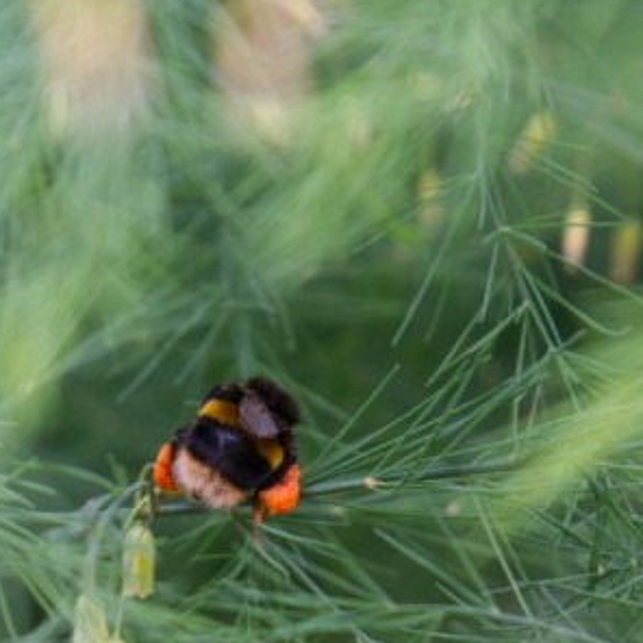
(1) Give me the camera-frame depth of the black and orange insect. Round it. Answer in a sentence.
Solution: Measured from the camera, the black and orange insect is 9 in away.
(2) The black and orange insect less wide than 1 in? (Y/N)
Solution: Y
